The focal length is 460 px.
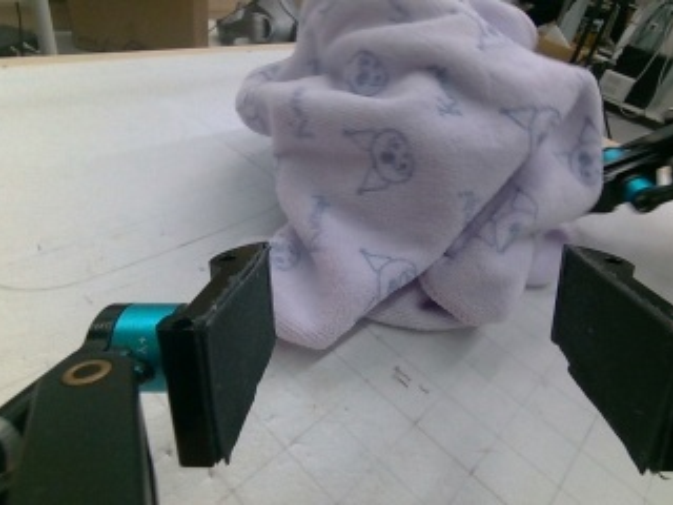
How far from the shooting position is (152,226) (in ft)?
0.722

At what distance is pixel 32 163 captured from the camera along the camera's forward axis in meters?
0.244

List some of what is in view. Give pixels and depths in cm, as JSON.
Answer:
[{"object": "towel", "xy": [430, 158], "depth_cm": 15.8}]

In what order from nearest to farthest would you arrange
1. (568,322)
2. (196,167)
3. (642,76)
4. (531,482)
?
(568,322) < (531,482) < (196,167) < (642,76)

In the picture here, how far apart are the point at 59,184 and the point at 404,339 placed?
18.4cm

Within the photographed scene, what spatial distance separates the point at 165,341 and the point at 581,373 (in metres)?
0.078

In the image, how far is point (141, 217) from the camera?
8.79 inches

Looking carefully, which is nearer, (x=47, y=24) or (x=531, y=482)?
(x=531, y=482)

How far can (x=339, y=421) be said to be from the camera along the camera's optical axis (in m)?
0.155

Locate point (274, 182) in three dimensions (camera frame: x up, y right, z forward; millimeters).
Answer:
(41, -35, 269)

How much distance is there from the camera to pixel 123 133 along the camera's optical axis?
28.3 centimetres

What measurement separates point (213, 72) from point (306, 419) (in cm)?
32.8

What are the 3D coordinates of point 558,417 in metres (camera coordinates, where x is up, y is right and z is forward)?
(-0.064, 0.086, 0.169)

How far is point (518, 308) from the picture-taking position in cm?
21.7

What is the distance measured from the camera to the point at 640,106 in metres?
2.803

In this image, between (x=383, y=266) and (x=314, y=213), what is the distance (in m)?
0.033

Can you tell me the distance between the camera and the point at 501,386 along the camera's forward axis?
0.177 metres

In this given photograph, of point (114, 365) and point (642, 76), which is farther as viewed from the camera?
point (642, 76)
